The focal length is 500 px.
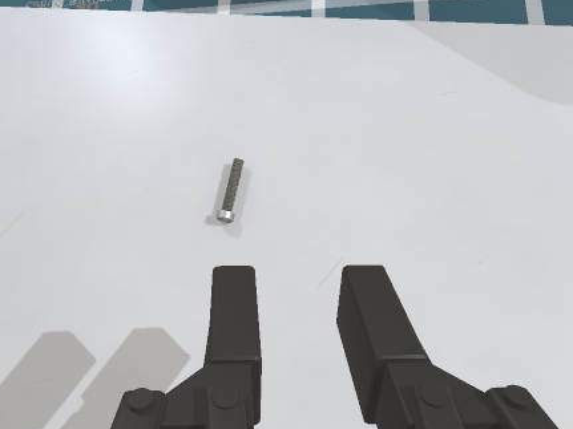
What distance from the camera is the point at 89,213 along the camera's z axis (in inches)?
8.90

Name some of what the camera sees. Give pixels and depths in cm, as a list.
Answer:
- bolt [230, 191]: 21.7 cm

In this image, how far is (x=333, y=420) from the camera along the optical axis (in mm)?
192

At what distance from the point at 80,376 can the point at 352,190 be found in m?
0.14

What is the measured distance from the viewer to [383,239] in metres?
0.21

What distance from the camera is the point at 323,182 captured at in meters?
0.22

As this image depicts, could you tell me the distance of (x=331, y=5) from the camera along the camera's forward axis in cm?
25.0

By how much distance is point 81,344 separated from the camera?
0.681 ft

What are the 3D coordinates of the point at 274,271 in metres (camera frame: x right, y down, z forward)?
(-0.005, 0.024, 0.211)

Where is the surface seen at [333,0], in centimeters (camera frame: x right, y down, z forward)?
(2.3, -10.7, 25.1)

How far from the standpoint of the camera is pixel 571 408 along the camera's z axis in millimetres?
188

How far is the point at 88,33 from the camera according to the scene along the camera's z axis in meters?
0.26

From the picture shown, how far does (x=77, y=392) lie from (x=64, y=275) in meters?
0.05
